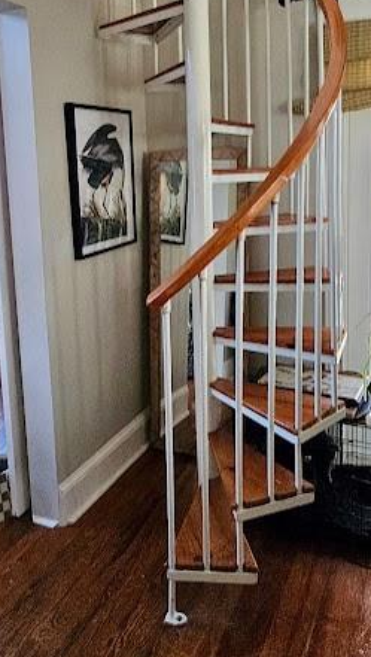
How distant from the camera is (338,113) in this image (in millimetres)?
2012

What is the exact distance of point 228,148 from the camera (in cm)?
259

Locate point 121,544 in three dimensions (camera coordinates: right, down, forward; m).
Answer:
(-0.26, 0.85, 2.48)

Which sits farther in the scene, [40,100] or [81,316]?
[81,316]

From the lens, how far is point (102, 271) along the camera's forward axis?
8.96ft

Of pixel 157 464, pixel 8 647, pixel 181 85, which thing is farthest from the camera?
pixel 157 464

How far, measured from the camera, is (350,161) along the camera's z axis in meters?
2.56

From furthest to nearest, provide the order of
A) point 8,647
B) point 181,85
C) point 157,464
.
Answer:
1. point 157,464
2. point 181,85
3. point 8,647

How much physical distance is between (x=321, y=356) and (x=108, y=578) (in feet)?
3.77

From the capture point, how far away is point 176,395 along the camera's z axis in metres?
3.44

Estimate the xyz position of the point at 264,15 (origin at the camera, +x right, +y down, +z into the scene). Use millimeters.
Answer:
(381, -1514, 2504)

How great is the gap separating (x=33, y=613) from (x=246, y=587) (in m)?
0.75

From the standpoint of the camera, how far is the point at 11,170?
2221 millimetres

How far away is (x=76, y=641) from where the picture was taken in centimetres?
203

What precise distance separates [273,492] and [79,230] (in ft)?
4.35

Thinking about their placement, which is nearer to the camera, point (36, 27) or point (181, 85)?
point (36, 27)

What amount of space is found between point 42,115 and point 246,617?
1969mm

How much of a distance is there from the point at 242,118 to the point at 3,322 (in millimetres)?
1488

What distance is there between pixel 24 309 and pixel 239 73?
1.55 m

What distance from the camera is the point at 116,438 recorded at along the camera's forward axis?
3.02 meters

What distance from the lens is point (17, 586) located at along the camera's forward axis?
89.9 inches

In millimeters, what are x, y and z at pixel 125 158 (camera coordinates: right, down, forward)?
(-302, -868, 2749)

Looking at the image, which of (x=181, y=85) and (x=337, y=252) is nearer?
(x=337, y=252)
